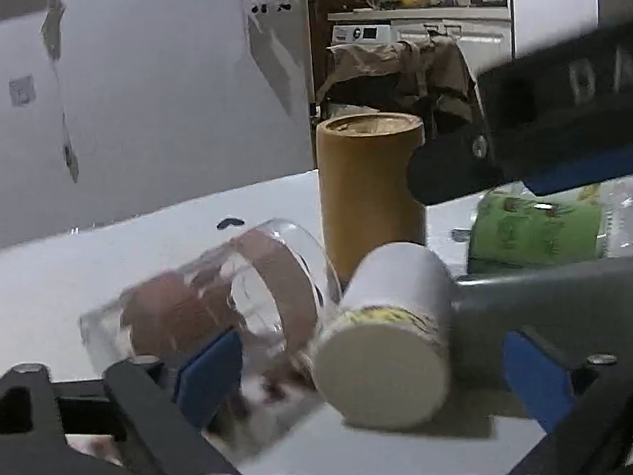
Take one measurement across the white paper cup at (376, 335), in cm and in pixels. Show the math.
Real span: about 6.2 cm
Endpoints: (316, 334), (449, 337)
Span in the image = sqrt((449 - 316)^2 + (337 - 334)^2) = 133 px
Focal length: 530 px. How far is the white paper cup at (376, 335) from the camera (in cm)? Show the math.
Depth = focal length * real span / span in the image = 530 * 6.2 / 133 = 24.7 cm
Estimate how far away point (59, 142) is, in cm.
100.8
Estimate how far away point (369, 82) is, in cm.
132.8
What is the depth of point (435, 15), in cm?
248.2
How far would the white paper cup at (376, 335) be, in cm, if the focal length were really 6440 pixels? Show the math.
Depth = focal length * real span / span in the image = 6440 * 6.2 / 133 = 300.2 cm
